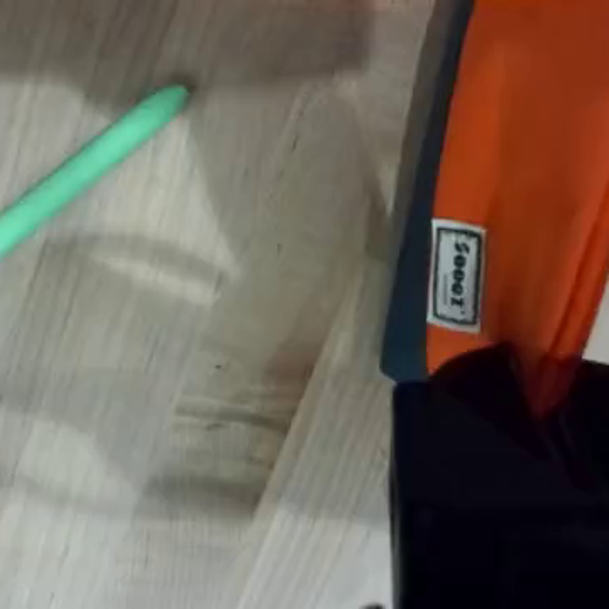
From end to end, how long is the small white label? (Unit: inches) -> 1.3 inches
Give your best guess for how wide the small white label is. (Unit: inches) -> 0.7 inches
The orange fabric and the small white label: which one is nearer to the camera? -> the orange fabric
